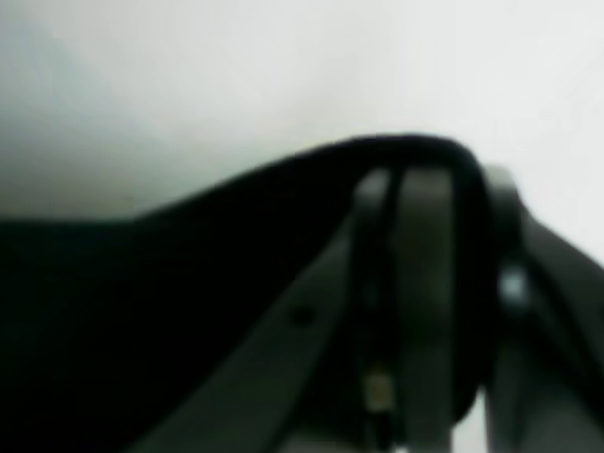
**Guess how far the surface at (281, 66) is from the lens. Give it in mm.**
Roughly 513 mm.

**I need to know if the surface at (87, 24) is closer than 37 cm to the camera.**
No.

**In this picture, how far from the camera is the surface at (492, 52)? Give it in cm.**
Roughly 45.1 cm.

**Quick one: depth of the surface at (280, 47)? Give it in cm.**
Roughly 50.7 cm.

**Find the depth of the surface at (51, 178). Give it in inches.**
Roughly 25.0 in.

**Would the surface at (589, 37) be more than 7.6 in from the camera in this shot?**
Yes.

